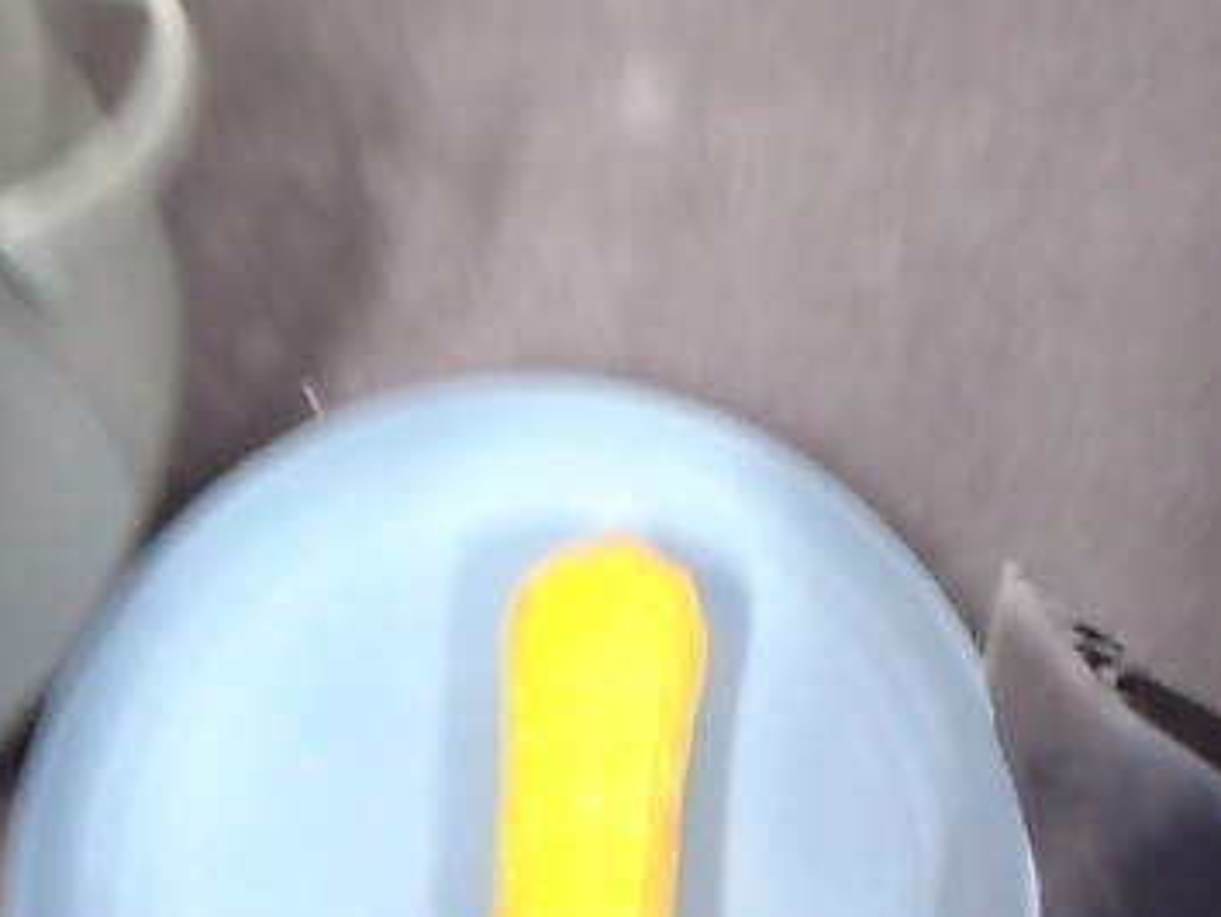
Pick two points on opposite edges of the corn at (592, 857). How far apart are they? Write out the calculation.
Physical size ≈ 3.4 cm
Edge pixels: (498, 849), (677, 865)
Size in the image = sqrt((677 - 498)^2 + (865 - 849)^2) = 180 px
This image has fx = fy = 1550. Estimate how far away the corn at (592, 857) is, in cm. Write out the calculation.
Distance = focal length * physical size / size in the image = 1550 * 3.4 / 180 = 29.3 cm
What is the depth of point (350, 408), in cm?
38.9
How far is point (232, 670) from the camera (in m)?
0.350
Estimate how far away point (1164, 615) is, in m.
0.331
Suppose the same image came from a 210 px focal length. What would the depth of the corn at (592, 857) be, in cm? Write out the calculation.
Distance = focal length * physical size / size in the image = 210 * 3.4 / 180 = 4.0 cm
